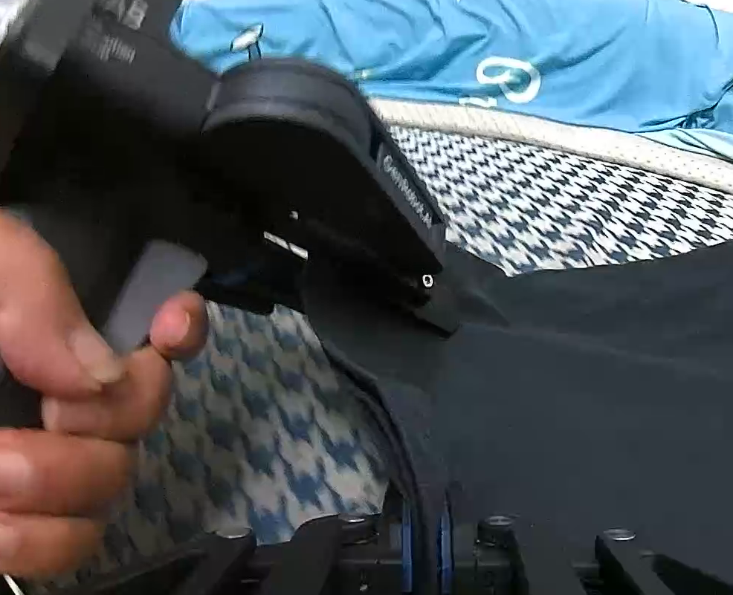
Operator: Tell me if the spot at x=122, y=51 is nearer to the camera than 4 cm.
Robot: no
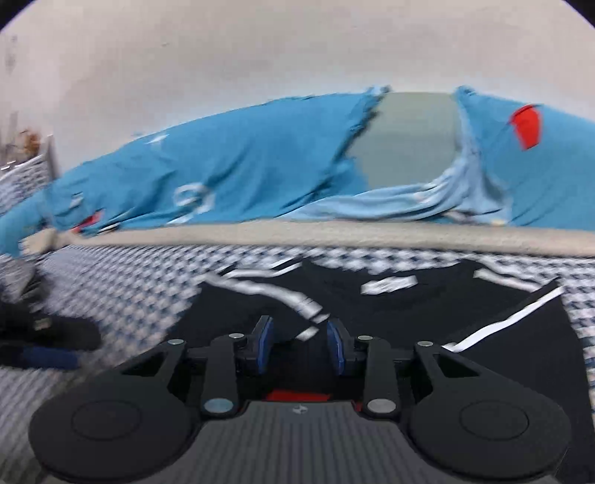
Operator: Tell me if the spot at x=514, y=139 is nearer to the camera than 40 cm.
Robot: yes
